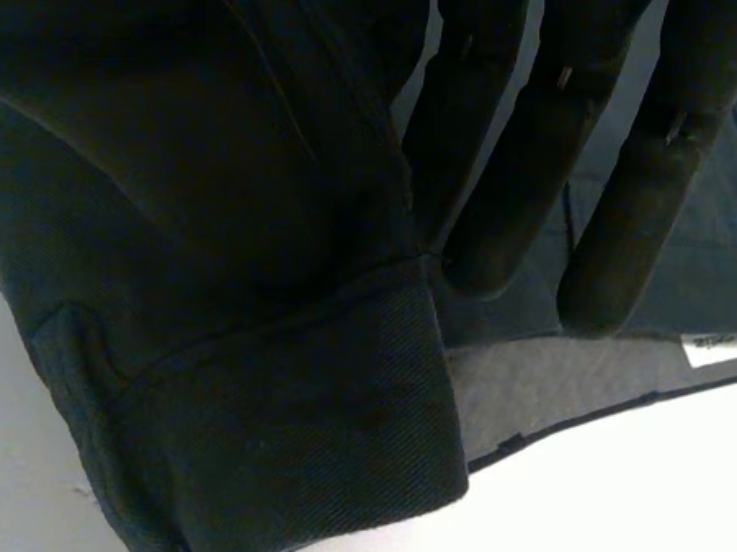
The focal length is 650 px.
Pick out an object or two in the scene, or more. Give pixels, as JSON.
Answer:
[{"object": "shorts", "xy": [286, 420]}]

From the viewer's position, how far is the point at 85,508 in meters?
0.14

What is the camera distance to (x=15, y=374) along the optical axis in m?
0.14

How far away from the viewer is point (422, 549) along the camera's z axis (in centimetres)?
17.3

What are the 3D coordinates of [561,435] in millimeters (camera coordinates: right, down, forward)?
(64, 53, 210)

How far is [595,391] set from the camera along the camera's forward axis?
8.77 inches

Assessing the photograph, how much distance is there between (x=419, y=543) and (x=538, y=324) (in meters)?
0.09

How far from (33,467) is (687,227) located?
0.881ft

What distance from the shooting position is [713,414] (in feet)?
0.82

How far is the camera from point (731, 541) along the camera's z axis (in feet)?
0.75

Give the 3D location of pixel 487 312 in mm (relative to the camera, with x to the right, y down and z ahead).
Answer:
(40, 12, 212)

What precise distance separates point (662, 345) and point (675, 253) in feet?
0.16

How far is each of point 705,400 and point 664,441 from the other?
0.107 ft

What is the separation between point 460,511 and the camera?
0.18 meters

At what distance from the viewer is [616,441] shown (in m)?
0.22
